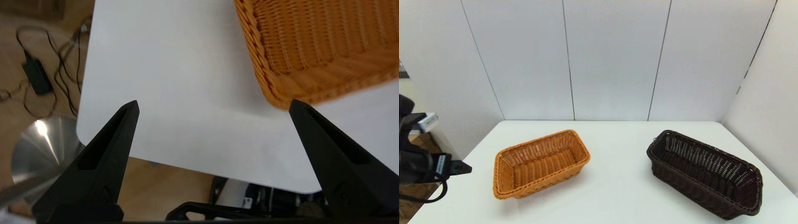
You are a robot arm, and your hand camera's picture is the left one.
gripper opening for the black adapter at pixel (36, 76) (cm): 9.6
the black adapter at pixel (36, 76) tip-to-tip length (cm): 26.1
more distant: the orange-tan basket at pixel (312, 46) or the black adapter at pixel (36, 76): black adapter
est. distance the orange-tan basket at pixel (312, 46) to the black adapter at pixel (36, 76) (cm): 130.1
